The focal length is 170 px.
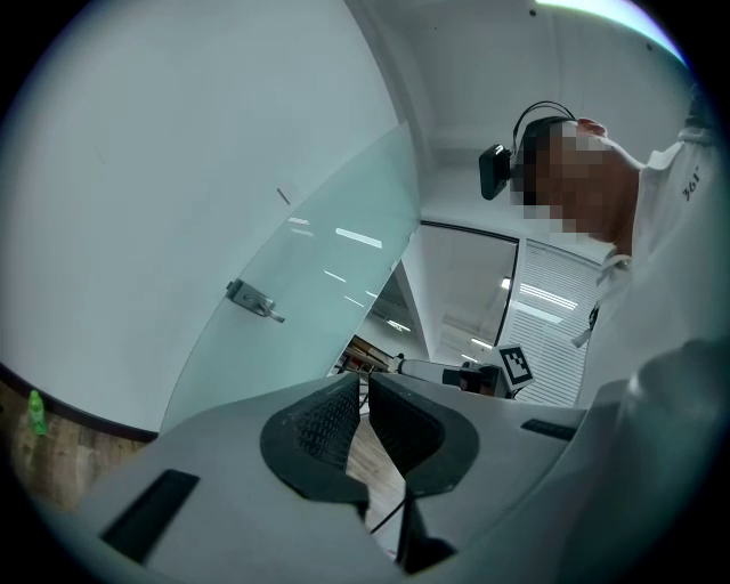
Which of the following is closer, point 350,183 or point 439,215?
point 350,183

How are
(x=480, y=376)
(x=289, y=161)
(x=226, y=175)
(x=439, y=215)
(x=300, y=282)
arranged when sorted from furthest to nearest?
(x=439, y=215)
(x=300, y=282)
(x=289, y=161)
(x=226, y=175)
(x=480, y=376)

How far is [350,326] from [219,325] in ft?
2.66

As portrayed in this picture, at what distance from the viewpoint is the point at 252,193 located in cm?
41.5

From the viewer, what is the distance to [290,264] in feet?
2.03

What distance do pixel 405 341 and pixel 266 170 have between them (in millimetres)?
5318

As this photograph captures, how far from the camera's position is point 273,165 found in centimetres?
42.9

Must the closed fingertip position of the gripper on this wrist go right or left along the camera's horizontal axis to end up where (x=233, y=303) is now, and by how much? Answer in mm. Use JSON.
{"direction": "left", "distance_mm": 431}

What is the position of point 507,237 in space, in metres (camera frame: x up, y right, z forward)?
(0.442, 1.170, 1.150)

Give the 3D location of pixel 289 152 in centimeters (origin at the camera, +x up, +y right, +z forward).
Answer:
(45.7, -24.8, 44.7)

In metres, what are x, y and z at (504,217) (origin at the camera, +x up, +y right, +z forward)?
(0.657, 1.238, 1.210)

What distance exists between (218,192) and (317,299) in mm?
587

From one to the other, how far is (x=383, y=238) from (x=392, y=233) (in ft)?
0.41

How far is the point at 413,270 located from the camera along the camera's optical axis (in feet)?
7.48

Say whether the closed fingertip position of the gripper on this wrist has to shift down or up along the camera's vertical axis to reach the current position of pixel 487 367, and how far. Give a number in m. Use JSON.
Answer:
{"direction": "down", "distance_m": 0.047}

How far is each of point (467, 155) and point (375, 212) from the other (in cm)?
168.6

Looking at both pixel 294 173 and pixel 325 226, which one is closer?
pixel 294 173

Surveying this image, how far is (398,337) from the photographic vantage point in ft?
16.58

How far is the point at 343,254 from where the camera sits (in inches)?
33.95

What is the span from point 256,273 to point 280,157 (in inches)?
15.09

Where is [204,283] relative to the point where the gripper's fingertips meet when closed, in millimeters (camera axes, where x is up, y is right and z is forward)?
(76, -472, 284)

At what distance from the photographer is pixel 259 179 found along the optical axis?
1.357 feet

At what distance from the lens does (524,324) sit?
817 mm

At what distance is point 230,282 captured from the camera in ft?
1.49

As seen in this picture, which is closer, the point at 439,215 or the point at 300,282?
the point at 300,282

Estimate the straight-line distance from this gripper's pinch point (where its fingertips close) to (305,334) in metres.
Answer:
0.78

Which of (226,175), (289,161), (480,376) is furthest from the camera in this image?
(289,161)
